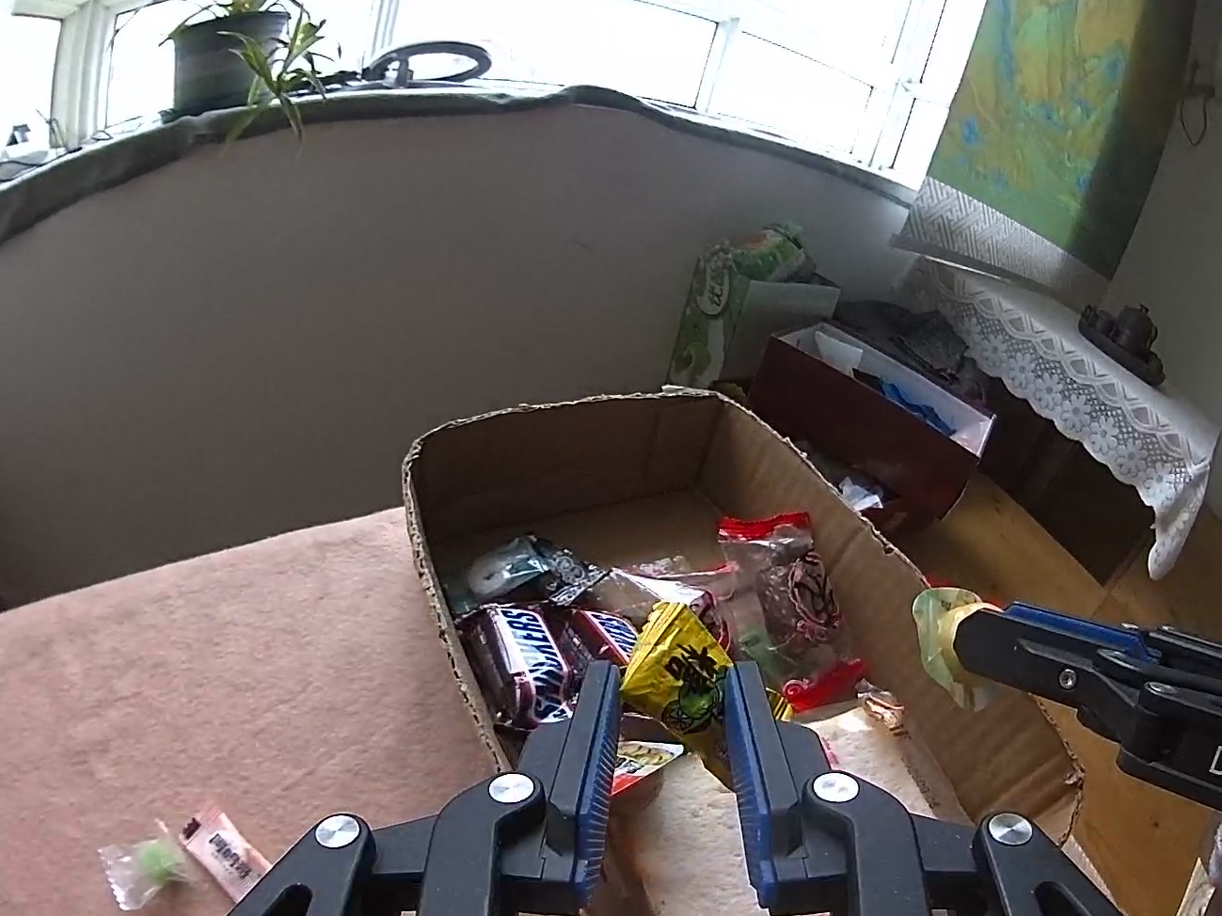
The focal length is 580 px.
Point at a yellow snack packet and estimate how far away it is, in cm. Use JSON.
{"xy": [675, 670], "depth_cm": 12.4}
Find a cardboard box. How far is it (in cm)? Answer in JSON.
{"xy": [806, 394], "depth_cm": 71.1}
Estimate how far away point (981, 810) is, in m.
0.199
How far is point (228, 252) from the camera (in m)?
0.413
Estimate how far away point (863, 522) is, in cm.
24.2
